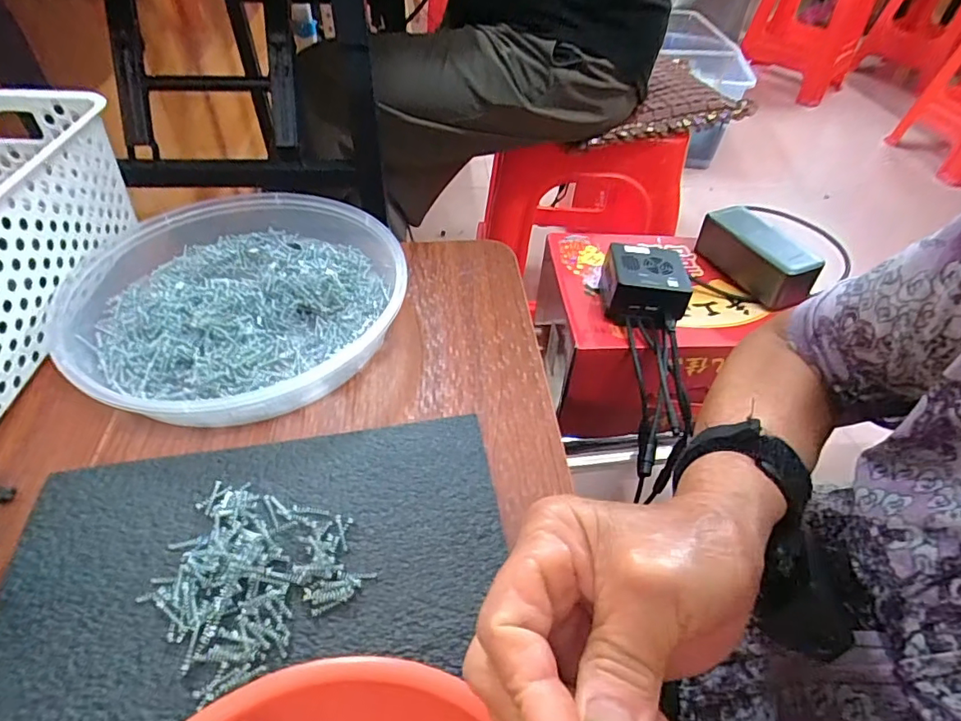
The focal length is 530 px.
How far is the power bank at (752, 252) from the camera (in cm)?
59.4
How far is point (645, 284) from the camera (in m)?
0.522
